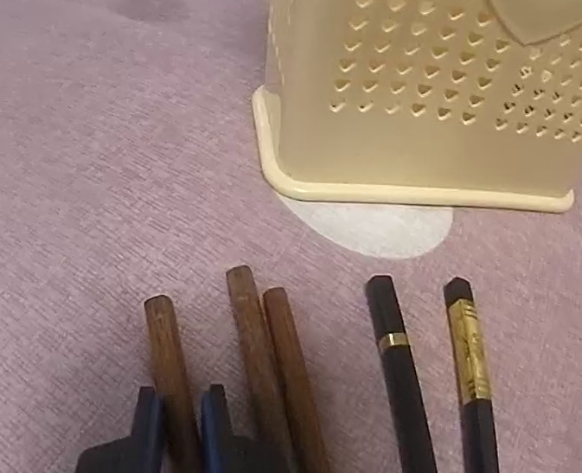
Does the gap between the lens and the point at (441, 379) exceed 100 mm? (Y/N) Y
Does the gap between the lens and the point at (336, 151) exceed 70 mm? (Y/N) Y
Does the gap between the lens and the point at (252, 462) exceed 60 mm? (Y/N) Y
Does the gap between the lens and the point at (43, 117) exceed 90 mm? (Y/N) Y
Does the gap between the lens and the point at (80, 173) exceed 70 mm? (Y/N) Y
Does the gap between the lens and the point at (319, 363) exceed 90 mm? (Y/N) Y
